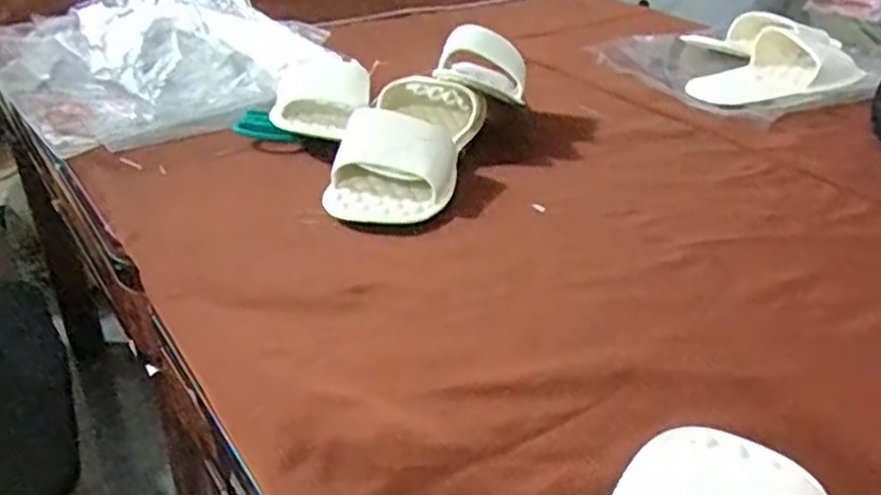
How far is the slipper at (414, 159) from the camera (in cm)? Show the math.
Edge pixels: (433, 78), (377, 224)
Actual span across the view ~ 14.4 cm
Apparent span = sqrt((433 - 377)**2 + (224 - 78)**2) = 156 px
Focal length ~ 730 px
Depth = focal length * actual span / apparent span = 730 * 14.4 / 156 = 67.4 cm
